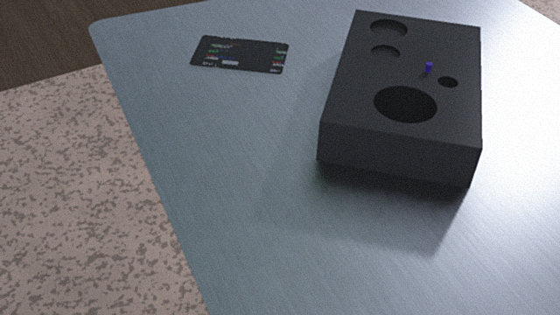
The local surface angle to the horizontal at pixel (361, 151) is 90°.
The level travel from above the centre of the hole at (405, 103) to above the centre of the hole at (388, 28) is 4 inches.
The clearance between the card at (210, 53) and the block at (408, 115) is 2 inches.
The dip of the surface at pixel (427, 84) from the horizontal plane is 0°.
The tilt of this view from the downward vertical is 49°.
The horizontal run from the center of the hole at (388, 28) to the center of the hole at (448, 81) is 4 inches.
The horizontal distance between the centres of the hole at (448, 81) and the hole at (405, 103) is 2 inches.
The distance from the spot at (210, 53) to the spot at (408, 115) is 8 inches.
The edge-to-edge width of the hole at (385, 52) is 1 inch.
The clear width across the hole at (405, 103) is 2 inches.
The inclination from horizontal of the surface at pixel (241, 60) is 0°.
